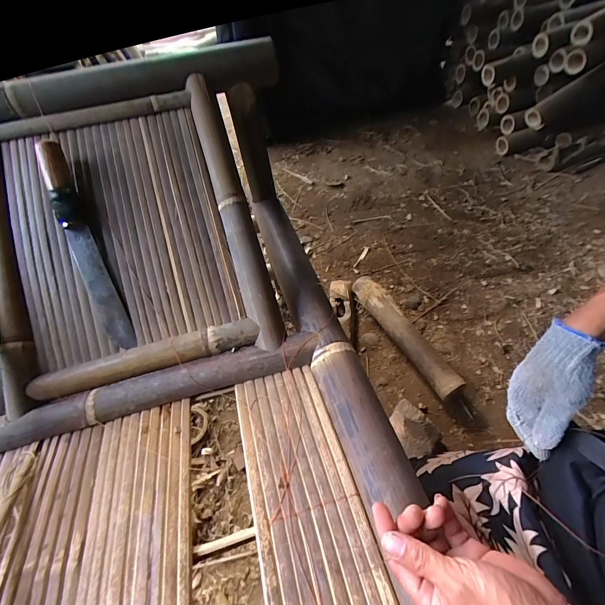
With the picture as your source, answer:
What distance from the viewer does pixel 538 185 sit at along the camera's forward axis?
4.189 ft

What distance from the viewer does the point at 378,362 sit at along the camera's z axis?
33.29 inches

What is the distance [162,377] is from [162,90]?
1.614ft

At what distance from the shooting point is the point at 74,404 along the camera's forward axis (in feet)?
1.51

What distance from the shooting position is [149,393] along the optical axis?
1.529ft

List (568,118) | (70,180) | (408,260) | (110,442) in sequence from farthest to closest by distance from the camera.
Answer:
1. (568,118)
2. (408,260)
3. (70,180)
4. (110,442)

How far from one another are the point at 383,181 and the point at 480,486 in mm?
1241

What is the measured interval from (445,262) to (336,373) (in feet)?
2.55

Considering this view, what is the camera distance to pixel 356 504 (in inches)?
14.23

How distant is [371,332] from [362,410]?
19.76 inches

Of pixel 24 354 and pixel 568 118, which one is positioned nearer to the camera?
pixel 24 354

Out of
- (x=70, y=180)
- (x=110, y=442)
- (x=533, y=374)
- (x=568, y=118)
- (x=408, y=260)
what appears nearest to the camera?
(x=533, y=374)

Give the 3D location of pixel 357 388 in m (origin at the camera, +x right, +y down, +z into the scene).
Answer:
(0.072, 0.113, 0.437)

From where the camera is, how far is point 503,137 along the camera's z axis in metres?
1.42

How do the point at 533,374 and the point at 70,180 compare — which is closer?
the point at 533,374

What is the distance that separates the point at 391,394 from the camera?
2.587 feet

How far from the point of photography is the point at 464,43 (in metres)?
1.81

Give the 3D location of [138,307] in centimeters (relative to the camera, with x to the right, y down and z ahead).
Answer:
(-25.0, 0.8, 50.6)

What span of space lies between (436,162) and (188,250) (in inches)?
53.11

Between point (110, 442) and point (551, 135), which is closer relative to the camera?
point (110, 442)

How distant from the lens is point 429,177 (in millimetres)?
1413

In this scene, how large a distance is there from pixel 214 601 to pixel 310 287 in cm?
56.4

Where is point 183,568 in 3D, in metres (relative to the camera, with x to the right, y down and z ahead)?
(-0.121, 0.269, 0.338)
